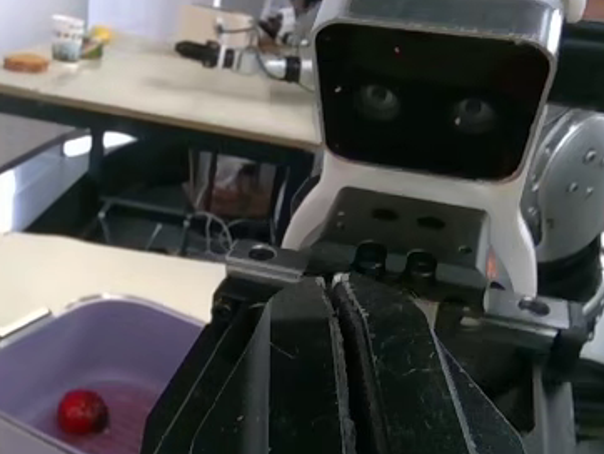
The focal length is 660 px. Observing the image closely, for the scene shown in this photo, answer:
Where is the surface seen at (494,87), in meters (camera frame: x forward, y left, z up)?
(0.117, -0.034, 0.024)

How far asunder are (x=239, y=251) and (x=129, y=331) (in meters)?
0.295

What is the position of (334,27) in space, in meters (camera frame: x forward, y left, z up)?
(0.112, -0.005, 0.033)

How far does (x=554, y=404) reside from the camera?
0.124m

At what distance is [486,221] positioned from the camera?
14.8cm

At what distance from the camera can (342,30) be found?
112 millimetres

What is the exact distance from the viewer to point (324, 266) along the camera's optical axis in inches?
5.36

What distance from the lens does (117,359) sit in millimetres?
419

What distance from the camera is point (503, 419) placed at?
0.067m

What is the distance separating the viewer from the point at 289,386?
0.065 meters

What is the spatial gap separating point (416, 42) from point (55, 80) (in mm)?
1215

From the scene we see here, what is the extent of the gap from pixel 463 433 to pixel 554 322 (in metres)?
0.073

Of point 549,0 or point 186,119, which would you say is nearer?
point 549,0

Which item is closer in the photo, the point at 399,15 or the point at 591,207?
the point at 399,15

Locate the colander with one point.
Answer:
(135, 351)

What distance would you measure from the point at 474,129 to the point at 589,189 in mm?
168

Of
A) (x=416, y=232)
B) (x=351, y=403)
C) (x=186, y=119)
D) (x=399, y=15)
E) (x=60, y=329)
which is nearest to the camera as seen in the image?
(x=351, y=403)

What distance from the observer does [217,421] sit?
0.065 m
